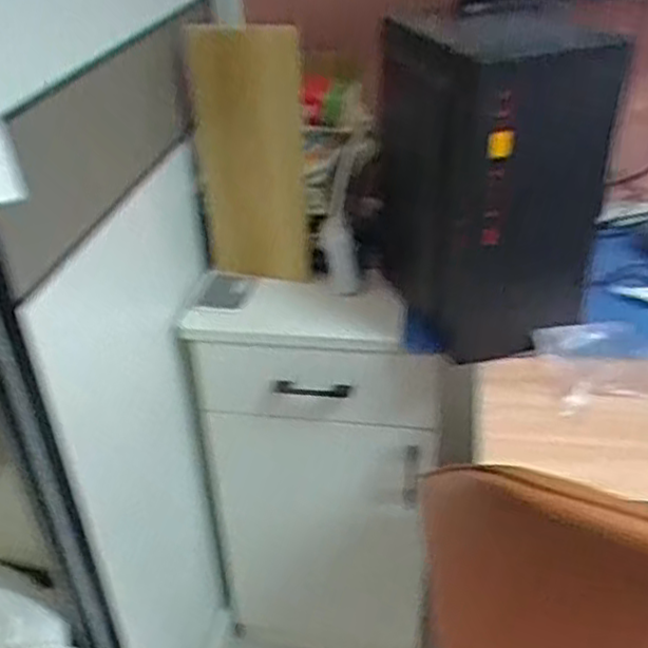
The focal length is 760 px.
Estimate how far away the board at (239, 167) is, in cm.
106.8
